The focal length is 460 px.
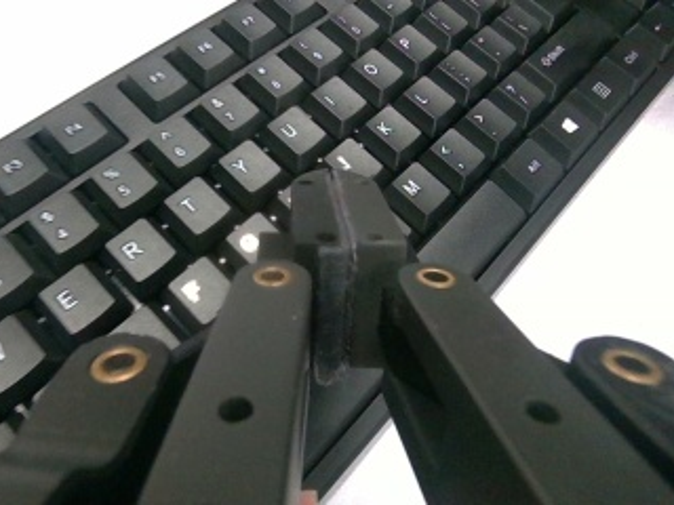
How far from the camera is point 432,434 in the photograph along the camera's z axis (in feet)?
0.23

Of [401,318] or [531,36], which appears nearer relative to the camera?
[401,318]

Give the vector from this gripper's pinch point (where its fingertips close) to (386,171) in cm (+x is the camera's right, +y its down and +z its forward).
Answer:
(1.9, -2.0, 3.1)

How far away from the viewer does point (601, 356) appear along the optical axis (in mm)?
67

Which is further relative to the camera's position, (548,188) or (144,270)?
(548,188)

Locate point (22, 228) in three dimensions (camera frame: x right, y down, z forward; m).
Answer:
(-0.081, -0.006, 0.111)

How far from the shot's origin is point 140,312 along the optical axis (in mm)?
106

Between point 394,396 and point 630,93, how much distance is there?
155 millimetres

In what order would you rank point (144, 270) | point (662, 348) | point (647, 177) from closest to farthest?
point (144, 270) < point (662, 348) < point (647, 177)

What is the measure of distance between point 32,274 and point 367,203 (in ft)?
0.27

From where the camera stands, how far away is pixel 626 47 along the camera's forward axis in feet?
0.59

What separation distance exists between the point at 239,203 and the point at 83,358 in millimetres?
73

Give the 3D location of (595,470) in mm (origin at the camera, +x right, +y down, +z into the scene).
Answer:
(26, 22, 48)

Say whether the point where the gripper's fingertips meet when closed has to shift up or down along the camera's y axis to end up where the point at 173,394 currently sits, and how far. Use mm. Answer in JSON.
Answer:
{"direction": "down", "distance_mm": 24}

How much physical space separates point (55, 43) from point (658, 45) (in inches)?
8.91

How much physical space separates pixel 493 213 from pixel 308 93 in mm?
68

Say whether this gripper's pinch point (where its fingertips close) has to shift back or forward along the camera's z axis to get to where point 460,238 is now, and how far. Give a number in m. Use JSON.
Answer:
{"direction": "forward", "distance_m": 0.027}

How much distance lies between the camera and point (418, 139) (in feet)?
0.47

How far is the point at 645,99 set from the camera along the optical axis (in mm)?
177

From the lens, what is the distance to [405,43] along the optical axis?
158mm

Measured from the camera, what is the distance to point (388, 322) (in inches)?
3.27

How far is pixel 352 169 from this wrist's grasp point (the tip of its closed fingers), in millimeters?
34

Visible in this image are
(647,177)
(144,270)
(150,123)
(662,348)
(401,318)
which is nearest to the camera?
(401,318)

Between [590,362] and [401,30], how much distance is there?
132mm

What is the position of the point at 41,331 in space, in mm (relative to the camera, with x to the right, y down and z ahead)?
(-70, 19, 102)

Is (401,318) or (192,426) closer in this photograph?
(192,426)

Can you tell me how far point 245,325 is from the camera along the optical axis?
6.5cm
